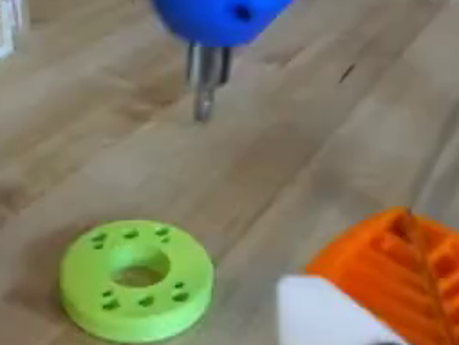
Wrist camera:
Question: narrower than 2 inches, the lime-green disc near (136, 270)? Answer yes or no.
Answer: No

